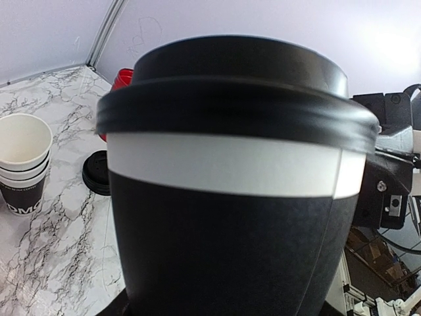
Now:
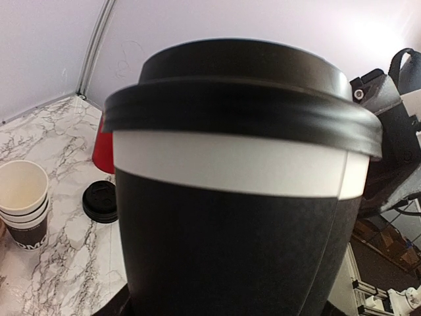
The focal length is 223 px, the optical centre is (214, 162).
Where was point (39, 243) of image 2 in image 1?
[31, 208]
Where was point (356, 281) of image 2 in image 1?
[347, 285]
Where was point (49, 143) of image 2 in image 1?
[54, 108]
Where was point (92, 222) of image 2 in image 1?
[90, 192]
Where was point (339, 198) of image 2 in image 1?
moved
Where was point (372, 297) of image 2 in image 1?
[361, 303]
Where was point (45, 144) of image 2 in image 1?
[49, 109]
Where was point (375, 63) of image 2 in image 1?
[390, 70]
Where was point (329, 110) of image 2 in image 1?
moved
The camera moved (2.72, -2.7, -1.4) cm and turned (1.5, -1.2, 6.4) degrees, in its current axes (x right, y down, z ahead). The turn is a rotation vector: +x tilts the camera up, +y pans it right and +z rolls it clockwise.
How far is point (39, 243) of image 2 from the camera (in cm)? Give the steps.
Same point in image 1: (31, 208)
Lens distortion: too large to triangulate
Estimated depth ≈ 26.8 cm
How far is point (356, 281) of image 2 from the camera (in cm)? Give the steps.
Same point in image 1: (347, 285)
Lens distortion: too large to triangulate
Estimated depth ≈ 61.5 cm
